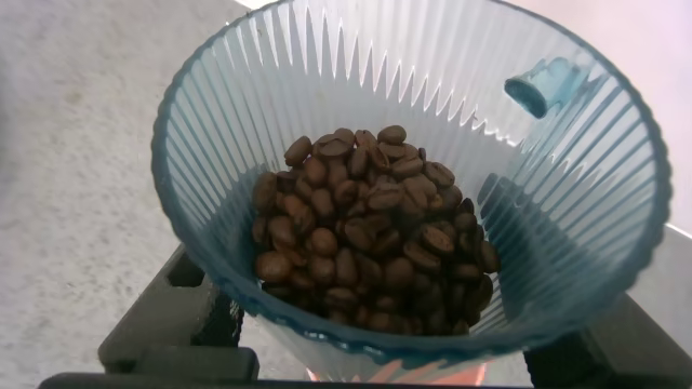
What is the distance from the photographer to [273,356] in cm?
29.6

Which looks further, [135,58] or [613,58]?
[135,58]

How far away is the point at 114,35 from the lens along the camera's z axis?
367mm

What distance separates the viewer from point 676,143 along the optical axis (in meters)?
0.37

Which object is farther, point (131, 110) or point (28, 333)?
point (131, 110)

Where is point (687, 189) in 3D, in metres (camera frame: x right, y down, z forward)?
(0.409, -0.010, 0.414)

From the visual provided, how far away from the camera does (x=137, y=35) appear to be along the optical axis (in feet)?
1.23

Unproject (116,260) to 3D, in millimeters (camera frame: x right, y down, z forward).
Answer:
(-191, 53, 293)

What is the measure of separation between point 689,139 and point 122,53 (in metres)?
0.60

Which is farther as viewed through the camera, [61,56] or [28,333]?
[61,56]

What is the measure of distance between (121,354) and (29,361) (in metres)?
0.28

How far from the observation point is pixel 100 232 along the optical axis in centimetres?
29.7

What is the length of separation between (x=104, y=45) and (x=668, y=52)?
0.53 m

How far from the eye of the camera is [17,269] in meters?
0.27

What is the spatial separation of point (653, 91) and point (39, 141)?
1.880 ft

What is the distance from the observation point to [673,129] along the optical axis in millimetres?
358

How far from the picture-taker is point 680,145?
370mm
